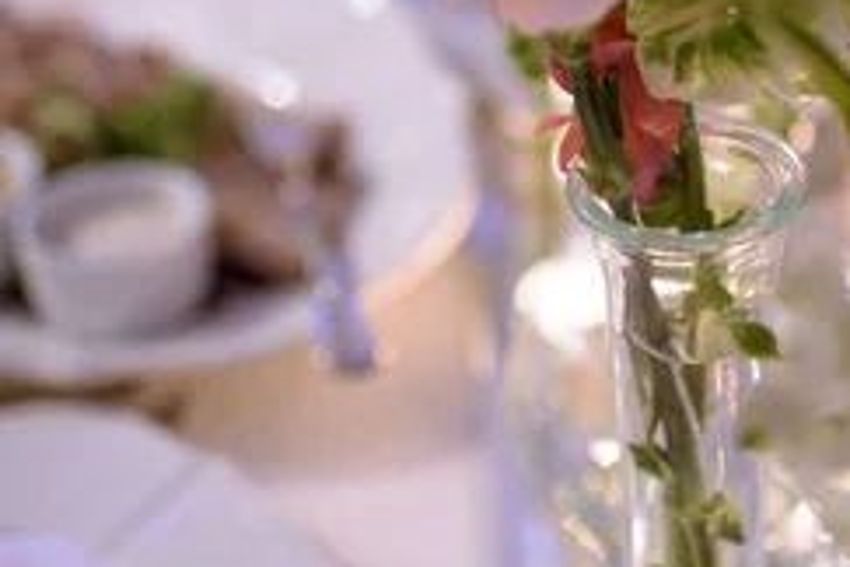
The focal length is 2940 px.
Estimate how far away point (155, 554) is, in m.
0.779
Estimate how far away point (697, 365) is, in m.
0.637
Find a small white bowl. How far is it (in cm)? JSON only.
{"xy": [117, 246], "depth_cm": 90.9}
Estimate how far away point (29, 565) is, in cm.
73.9
